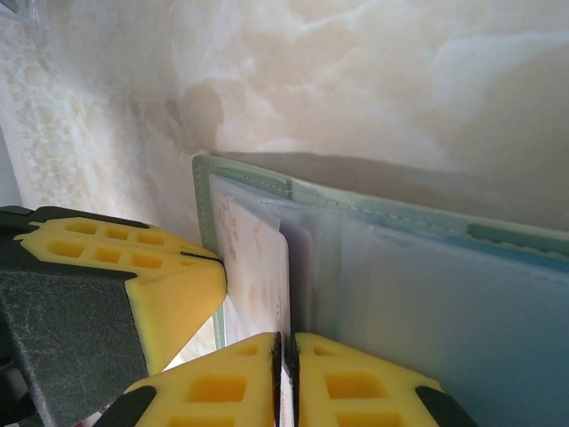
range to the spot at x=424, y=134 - 3 inches
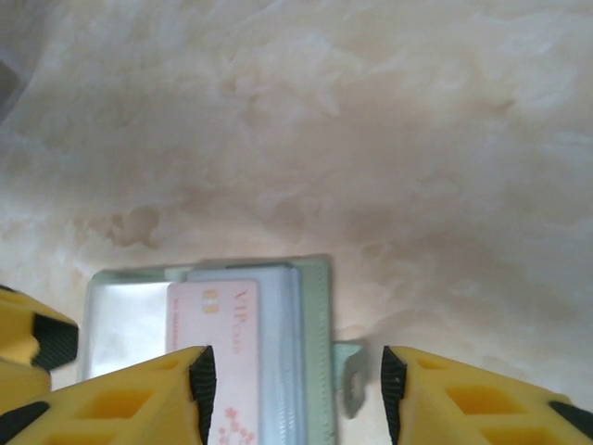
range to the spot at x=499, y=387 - 3 inches
